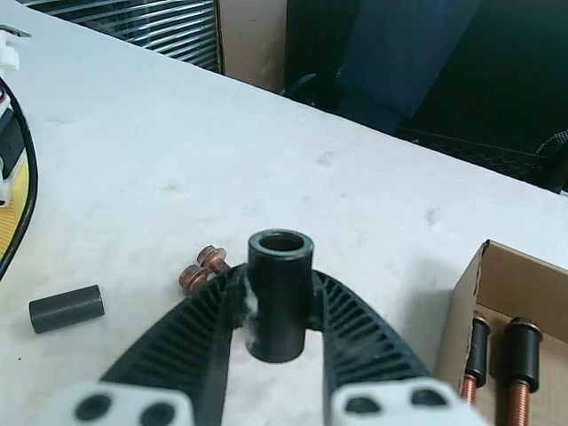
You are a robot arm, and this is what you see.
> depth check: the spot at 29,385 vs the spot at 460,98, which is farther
the spot at 460,98
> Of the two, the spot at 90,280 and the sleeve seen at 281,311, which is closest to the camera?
the sleeve seen at 281,311
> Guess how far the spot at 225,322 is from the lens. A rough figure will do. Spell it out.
eleven centimetres
